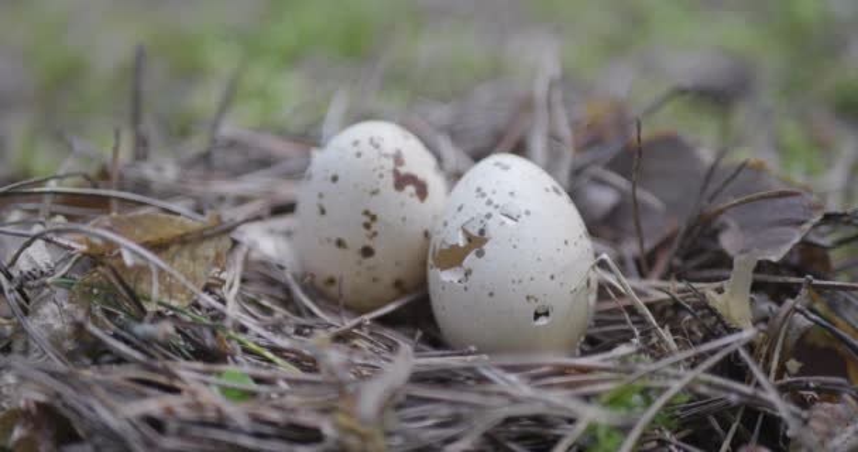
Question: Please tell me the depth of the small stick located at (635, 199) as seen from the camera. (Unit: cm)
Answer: 15.6 cm, roughly.

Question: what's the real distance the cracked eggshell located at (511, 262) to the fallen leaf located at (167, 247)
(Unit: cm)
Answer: I'd say 5.4 cm.

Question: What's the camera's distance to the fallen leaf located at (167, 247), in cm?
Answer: 14.6 cm.

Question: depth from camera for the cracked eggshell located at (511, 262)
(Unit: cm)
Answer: That's 14.5 cm.

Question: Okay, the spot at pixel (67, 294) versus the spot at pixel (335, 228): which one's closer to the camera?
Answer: The spot at pixel (67, 294) is nearer the lens.

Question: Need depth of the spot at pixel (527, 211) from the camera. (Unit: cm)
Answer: That's 14.8 cm.

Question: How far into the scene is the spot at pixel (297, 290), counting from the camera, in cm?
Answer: 16.5 cm or so.

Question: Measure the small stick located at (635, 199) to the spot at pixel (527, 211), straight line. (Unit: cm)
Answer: Roughly 2.1 cm in a straight line.

